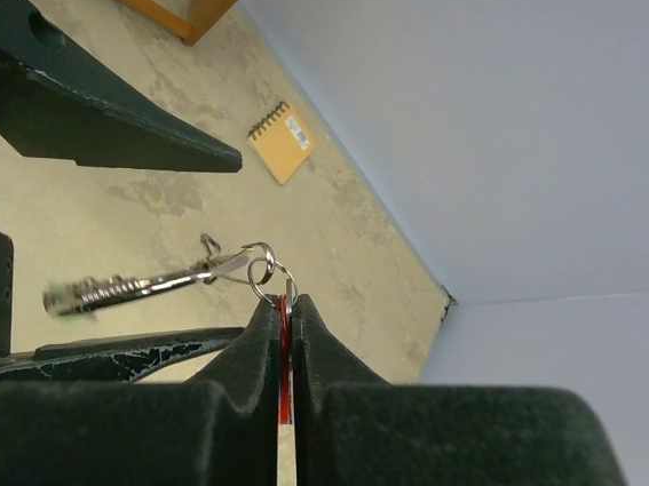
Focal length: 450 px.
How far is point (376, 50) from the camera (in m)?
0.628
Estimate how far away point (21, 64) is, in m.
0.101
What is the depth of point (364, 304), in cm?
72.4
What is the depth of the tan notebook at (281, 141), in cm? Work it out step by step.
Actual span ≈ 8.3 cm
Edges: (262, 120), (301, 162)
Apparent span = √((301 - 262)² + (162 - 120)²) = 57 px
Depth = focal length · actual span / apparent span = 450 · 8.3 / 57 = 65.5 cm
